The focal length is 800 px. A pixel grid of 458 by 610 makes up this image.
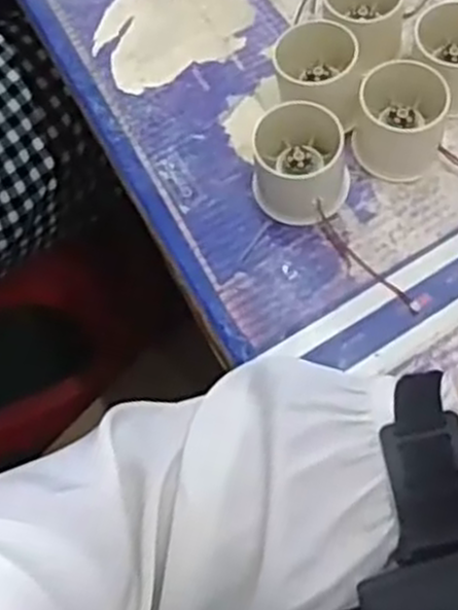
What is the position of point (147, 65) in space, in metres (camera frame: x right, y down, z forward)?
(-0.055, -0.160, 0.523)

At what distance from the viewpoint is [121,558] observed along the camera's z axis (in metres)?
0.354

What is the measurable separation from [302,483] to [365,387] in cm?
5.1

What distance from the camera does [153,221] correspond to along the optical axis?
476mm

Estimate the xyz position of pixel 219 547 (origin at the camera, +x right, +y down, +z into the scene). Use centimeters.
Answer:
(-0.2, 9.8, 35.8)

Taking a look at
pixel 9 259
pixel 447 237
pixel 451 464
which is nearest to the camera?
pixel 451 464

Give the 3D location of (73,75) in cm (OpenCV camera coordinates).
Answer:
(-10.4, -15.3, 52.8)

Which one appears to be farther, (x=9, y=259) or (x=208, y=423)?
(x=9, y=259)

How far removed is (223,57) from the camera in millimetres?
521

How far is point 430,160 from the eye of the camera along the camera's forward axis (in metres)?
0.465

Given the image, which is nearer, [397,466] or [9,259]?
[397,466]

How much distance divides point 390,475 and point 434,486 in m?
0.019

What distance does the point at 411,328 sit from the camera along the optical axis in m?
0.437

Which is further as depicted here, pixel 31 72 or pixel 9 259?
pixel 9 259

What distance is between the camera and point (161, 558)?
0.360m

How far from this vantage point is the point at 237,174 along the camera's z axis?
1.595 feet

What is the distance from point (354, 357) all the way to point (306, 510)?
11.1cm

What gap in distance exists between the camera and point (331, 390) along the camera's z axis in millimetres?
360

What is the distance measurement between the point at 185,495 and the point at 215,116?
0.246 metres

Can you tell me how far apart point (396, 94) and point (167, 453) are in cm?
25.0

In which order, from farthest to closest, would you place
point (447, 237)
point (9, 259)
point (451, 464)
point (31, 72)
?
point (9, 259)
point (31, 72)
point (447, 237)
point (451, 464)

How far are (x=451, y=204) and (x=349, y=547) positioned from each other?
207 millimetres

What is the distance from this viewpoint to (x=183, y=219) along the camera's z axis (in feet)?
1.560
